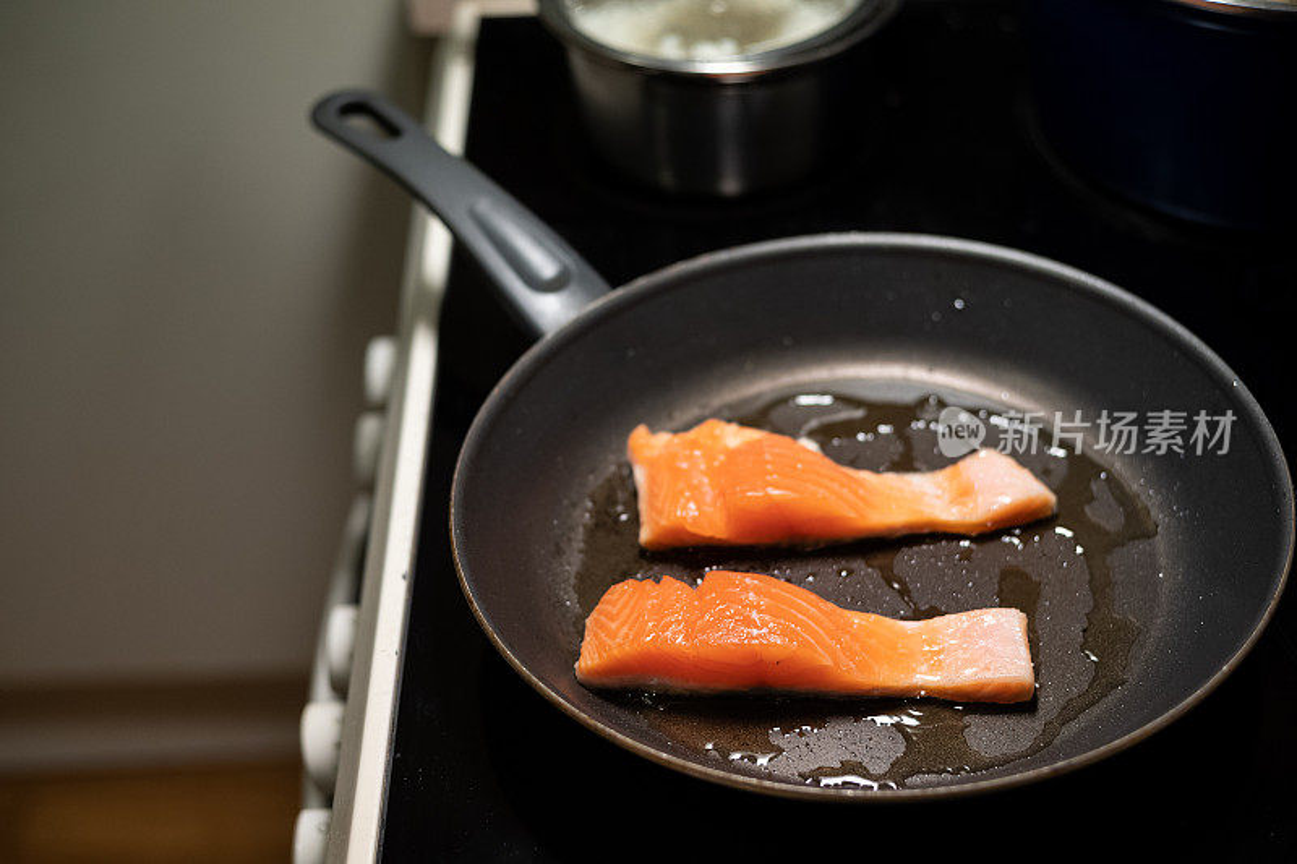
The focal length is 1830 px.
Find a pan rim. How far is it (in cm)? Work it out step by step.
Position in the image: (923, 245)
Edge pixels: (456, 479), (1292, 504)
Size in pixels = √((1292 − 456)² + (504 − 479)²) = 836 px
Real size ≈ 29.5 cm
Distance from the camera = focal length × real size / size in pixels = 1830 × 29.5 / 836 = 64.6 cm
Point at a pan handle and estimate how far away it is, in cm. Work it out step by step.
Position in the image: (467, 211)
Edge pixels: (331, 94), (581, 308)
Size in pixels = √((581 − 331)² + (308 − 94)²) = 329 px
Real size ≈ 12.4 cm
Distance from the camera = focal length × real size / size in pixels = 1830 × 12.4 / 329 = 69.0 cm
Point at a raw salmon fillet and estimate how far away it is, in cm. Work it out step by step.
Position in the image: (795, 645)
Edge pixels: (587, 629), (1028, 662)
Size in pixels = √((1028 − 587)² + (662 − 629)²) = 442 px
Real size ≈ 13.8 cm
Distance from the camera = focal length × real size / size in pixels = 1830 × 13.8 / 442 = 57.1 cm
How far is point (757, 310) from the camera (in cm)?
69.5
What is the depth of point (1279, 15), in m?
0.626
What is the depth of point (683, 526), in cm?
61.8
